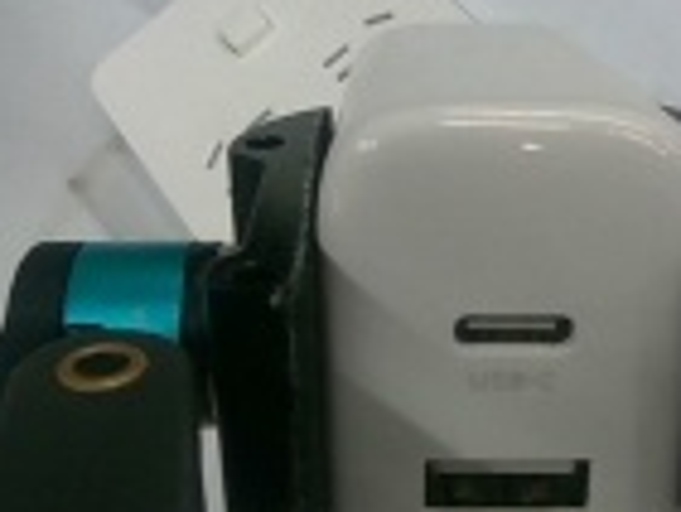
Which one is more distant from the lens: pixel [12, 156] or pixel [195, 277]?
pixel [12, 156]
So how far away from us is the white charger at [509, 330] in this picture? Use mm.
88 millimetres
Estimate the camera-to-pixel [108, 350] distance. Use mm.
78 millimetres
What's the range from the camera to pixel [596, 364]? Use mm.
89 millimetres
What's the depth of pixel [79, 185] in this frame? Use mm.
319 millimetres
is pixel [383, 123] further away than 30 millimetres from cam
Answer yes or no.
yes
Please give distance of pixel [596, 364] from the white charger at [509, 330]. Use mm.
8 millimetres
